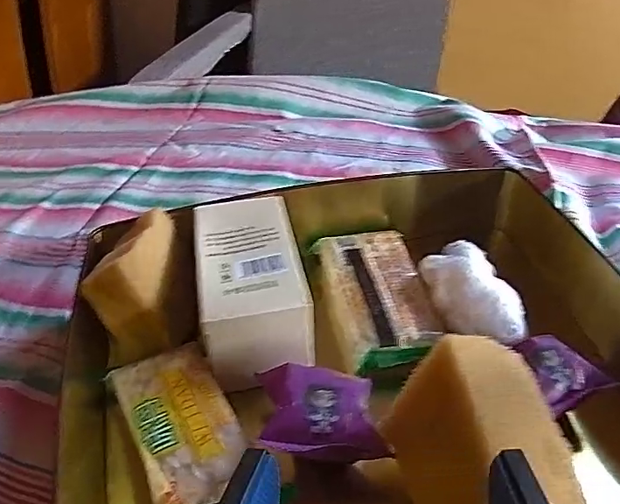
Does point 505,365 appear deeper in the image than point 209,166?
No.
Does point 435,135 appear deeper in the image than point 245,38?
No.
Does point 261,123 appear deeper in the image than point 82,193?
Yes.
